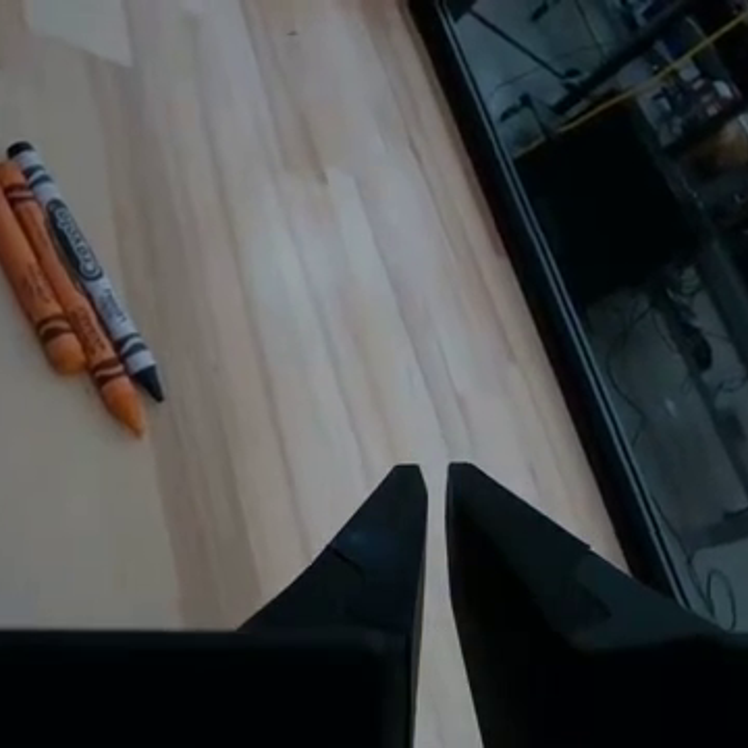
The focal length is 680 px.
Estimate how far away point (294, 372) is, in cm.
25.8
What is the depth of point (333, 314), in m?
0.29
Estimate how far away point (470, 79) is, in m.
0.47
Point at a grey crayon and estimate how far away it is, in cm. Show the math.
Pixel: (77, 252)
Edge pixels: (15, 144), (161, 400)
Apparent size = √((161 − 15)² + (400 − 144)²) = 295 px
Real size ≈ 9.0 cm
Depth = focal length × real size ÷ apparent size = 680 × 9.0 ÷ 295 = 20.7 cm
